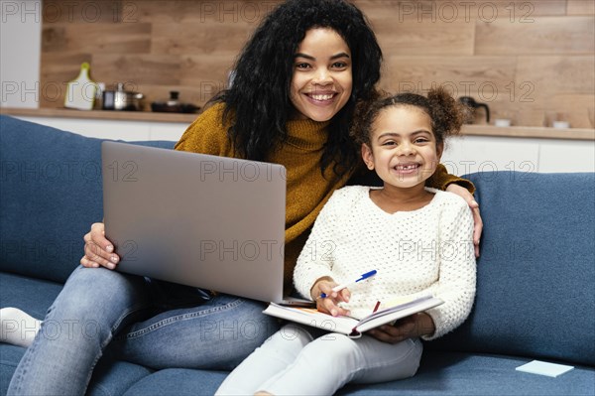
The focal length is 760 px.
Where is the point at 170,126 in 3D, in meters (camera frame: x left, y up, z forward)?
(0.57, 0.32, 3.40)

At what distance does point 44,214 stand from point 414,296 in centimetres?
114

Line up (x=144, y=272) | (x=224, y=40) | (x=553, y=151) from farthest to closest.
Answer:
(x=224, y=40)
(x=553, y=151)
(x=144, y=272)

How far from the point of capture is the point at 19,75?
4.28 metres

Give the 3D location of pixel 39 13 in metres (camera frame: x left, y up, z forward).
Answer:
(1.43, 1.02, 4.21)

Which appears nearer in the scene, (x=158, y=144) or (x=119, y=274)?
(x=119, y=274)

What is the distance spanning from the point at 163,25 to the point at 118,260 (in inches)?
101

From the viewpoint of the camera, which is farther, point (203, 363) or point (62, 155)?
point (62, 155)

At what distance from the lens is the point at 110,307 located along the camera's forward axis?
1538 mm

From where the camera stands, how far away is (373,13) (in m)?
3.50

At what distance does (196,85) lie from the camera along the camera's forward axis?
12.7 feet

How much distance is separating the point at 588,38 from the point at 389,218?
1940 millimetres

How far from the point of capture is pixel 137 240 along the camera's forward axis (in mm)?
1575

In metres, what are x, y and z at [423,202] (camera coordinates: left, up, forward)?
(-0.28, -0.01, 1.66)

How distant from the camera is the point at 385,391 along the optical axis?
4.61 ft

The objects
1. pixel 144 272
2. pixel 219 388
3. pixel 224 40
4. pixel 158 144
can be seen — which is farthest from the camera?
pixel 224 40

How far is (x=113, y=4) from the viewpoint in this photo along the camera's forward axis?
4.06 meters

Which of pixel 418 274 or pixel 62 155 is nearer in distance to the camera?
pixel 418 274

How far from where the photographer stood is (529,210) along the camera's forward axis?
1.66m

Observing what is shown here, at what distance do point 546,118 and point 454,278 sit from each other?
1903mm

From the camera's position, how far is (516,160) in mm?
2787

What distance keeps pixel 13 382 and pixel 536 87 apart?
2.52m

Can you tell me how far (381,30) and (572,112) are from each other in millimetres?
924
